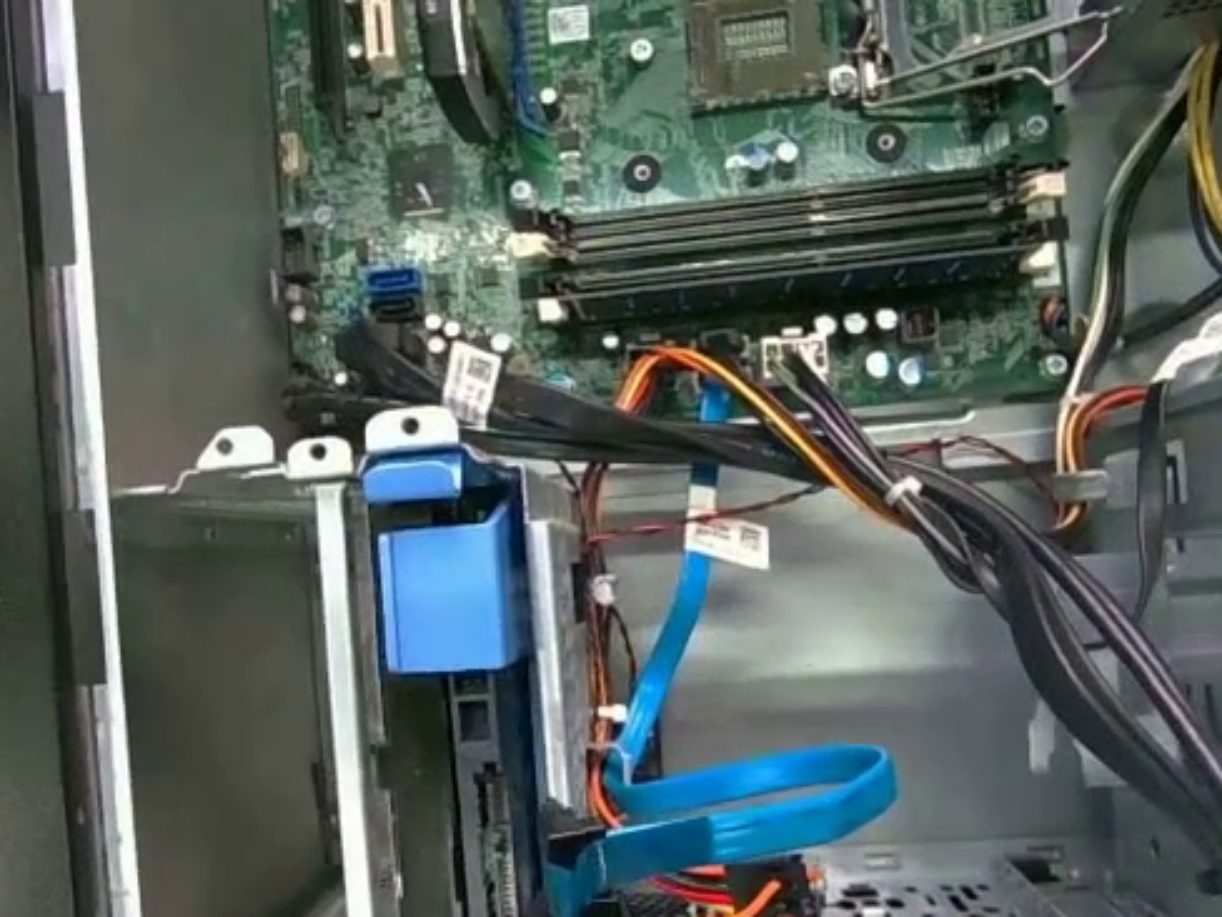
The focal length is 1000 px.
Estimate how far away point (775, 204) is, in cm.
30.5
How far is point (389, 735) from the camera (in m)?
0.189
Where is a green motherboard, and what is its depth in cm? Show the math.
Pixel: (672, 66)
Edge pixels: (284, 174), (950, 174)
Size in pixels = 950 - 284 = 666 px
Real size ≈ 21.4 cm
Distance from the camera = focal length · real size / size in pixels = 1000 · 21.4 / 666 = 32.1 cm
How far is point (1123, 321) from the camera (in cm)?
29.5
